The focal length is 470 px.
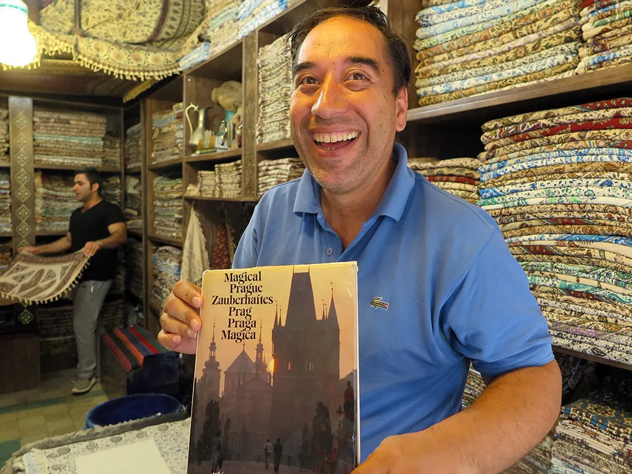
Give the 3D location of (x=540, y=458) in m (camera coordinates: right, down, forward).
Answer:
(0.59, 0.58, 1.22)

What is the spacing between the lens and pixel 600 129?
1031 millimetres

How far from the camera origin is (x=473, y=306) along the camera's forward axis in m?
0.85

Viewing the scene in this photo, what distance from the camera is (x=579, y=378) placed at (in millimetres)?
1311

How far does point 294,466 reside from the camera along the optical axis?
69 cm

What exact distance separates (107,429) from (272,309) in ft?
3.80

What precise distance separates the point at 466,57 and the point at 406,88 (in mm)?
338

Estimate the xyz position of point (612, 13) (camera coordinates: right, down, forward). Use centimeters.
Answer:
(66, -50, 103)

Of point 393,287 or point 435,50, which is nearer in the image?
point 393,287

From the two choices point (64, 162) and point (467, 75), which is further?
point (64, 162)

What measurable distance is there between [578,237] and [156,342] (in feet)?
10.0

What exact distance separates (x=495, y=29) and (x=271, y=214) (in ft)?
2.65

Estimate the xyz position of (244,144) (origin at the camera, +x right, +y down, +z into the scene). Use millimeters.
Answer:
(-373, -482, 2435)

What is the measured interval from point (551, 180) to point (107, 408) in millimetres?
1971

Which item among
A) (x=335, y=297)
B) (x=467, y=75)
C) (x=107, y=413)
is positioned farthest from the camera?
(x=107, y=413)

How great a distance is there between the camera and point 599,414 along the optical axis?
3.58 ft

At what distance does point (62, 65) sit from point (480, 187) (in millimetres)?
3389

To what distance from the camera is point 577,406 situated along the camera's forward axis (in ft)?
3.72

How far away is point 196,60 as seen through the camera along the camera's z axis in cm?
295

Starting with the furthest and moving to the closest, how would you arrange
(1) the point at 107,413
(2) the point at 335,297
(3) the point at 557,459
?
1. (1) the point at 107,413
2. (3) the point at 557,459
3. (2) the point at 335,297

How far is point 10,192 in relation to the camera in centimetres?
428

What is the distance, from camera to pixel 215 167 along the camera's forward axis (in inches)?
115

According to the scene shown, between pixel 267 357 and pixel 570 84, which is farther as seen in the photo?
pixel 570 84
